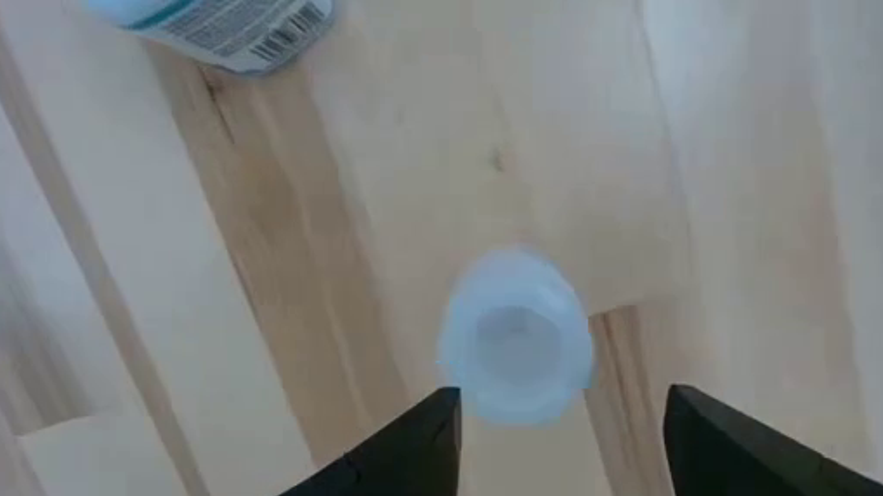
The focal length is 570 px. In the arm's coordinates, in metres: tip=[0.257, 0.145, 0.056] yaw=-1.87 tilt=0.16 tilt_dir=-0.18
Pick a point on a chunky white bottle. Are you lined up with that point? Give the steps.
Chunky white bottle: pixel (212, 26)
Spot straight below the gripper: (559, 384)
Offset right in the picture: about -0.076 m
Offset up in the picture: about 0.077 m
Picture right, in the arm's axes = (cos(yaw), sin(yaw)) = (cos(-1.87), sin(-1.87)) = (-0.295, -0.956)
Picture up, in the arm's axes = (-sin(yaw), cos(yaw)) = (0.956, -0.295)
Move = offset right * picture right + offset up * picture up = -0.076 * (-0.295, -0.956) + 0.077 * (0.956, -0.295) = (0.096, 0.050) m
New position = tip + move = (0.257, 0.145) + (0.096, 0.050) = (0.353, 0.195) m
Distance to move = sqrt(0.096^2 + 0.050^2) = 0.108 m
Lined up (within 0.02 m)? 0.108 >= 0.02, so no
